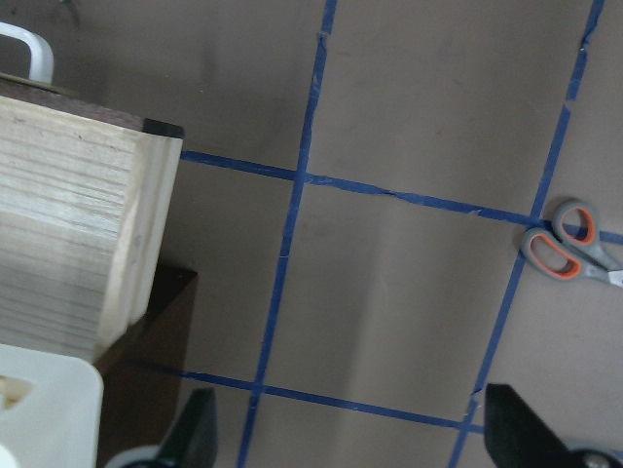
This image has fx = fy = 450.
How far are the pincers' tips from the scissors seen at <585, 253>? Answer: The gap is 39.4 cm.
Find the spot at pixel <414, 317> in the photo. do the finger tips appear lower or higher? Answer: The finger tips are lower in the photo.
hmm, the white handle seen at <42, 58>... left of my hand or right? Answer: I'd say left.
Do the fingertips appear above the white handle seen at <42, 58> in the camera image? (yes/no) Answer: No.
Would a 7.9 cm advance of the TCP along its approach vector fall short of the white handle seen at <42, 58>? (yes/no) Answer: Yes.
